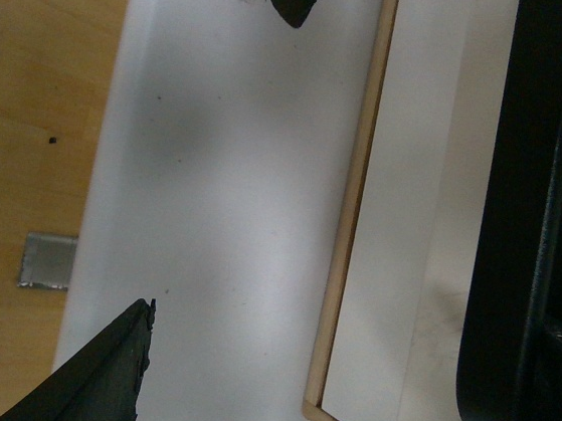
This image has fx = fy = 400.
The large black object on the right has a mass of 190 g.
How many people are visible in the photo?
There are no people visible.
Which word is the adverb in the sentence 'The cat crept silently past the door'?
The adverb is 'silently'.
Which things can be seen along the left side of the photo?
Wooden surface, small grey metal piece, dark gripper finger
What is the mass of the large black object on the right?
190 g
Need depth of the point at (217, 217) from the camera. Measure in cm. Format: JSON
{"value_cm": 22.9}
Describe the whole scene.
A close, slightly blurry view shows a smooth white surface with a thin tan strip running along it and another pale panel beyond. A wooden surface with a small grey metal piece is on the left, and a large black object fills the right side. Dark gripper parts poke in at the lower left and the top.
